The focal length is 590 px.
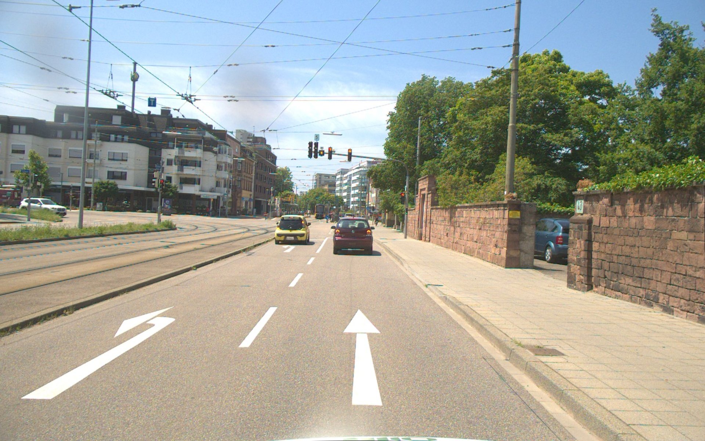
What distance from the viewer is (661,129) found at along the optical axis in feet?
118

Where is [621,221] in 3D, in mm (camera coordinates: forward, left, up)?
(11390, -5046, -84)

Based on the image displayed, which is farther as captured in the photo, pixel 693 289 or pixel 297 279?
pixel 297 279

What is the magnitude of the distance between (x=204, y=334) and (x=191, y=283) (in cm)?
577

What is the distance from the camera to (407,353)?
6.64 m

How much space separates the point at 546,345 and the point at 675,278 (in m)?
3.98

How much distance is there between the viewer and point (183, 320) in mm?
8472

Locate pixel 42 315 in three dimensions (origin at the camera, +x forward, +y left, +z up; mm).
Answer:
(8154, 4339, -1293)

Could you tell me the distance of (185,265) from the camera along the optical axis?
16.3m

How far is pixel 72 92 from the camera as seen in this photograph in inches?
925

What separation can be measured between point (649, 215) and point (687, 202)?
1149 millimetres

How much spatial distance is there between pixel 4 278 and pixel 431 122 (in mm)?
42416

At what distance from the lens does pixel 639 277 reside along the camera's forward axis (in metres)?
10.6

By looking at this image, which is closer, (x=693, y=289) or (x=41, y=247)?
(x=693, y=289)

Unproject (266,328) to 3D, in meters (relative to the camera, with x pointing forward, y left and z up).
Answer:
(7.99, 1.25, -1.43)

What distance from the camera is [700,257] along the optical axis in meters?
8.76

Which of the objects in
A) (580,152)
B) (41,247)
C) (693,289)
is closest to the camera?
(693,289)

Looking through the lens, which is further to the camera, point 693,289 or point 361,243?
point 361,243

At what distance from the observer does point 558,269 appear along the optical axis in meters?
17.6

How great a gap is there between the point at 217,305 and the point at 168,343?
2.92 m

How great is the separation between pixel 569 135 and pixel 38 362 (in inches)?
1401

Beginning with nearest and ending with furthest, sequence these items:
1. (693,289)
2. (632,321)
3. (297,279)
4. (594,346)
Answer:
(594,346)
(632,321)
(693,289)
(297,279)

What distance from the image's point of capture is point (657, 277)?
32.7 ft
